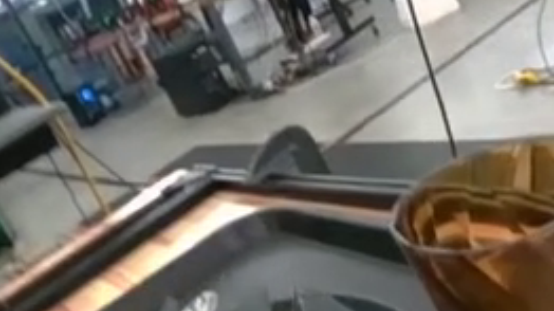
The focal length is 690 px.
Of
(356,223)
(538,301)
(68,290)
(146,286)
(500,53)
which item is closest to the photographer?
(538,301)

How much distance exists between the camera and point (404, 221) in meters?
0.313

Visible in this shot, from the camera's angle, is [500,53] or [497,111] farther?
[500,53]

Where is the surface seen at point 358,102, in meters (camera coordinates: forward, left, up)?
(3.742, -0.428, 0.280)

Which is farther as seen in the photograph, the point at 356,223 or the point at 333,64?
the point at 333,64

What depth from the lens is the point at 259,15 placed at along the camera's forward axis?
5.021 meters

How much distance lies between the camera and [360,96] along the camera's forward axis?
384.1 cm

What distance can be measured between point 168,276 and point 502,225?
0.372 metres

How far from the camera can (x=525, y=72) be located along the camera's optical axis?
3096 millimetres

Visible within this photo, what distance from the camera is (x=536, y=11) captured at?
385.5cm

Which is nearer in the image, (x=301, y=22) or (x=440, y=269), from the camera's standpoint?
(x=440, y=269)

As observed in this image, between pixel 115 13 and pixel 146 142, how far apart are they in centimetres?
113.9

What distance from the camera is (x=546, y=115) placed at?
8.624ft

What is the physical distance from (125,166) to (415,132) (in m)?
2.252

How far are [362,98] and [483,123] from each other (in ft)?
3.466

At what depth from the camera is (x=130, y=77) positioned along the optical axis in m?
5.462

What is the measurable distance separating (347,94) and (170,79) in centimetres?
158.6

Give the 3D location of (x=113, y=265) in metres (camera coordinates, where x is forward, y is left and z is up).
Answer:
(0.756, 0.185, -0.124)

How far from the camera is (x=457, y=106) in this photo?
3.105 m

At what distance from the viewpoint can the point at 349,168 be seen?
298.9 centimetres

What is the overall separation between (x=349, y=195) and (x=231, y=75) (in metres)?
4.368

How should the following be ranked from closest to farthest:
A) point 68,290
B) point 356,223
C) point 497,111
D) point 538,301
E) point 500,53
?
point 538,301, point 356,223, point 68,290, point 497,111, point 500,53

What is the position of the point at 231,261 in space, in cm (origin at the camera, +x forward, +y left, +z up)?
(62.7, 4.3, -9.8)
